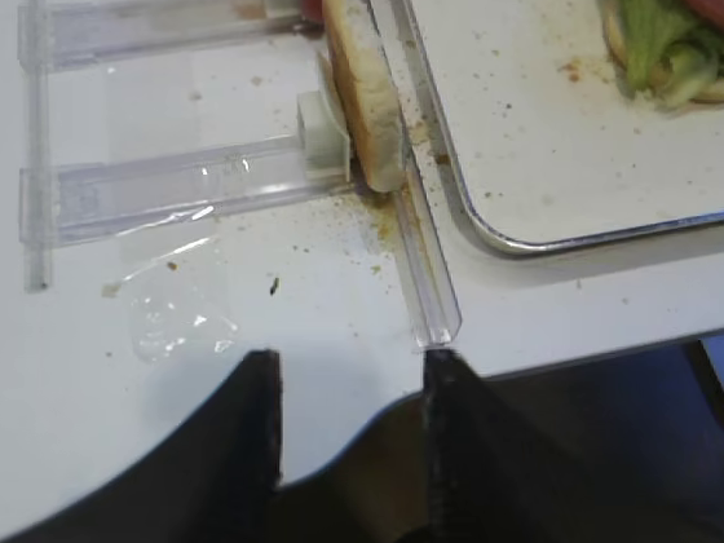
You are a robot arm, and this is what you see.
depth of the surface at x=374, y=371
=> 10.8 in
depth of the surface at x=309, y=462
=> 10.2 in
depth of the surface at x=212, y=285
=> 11.3 in
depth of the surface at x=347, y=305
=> 11.2 in
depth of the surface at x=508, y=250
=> 11.5 in
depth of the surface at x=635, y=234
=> 11.4 in
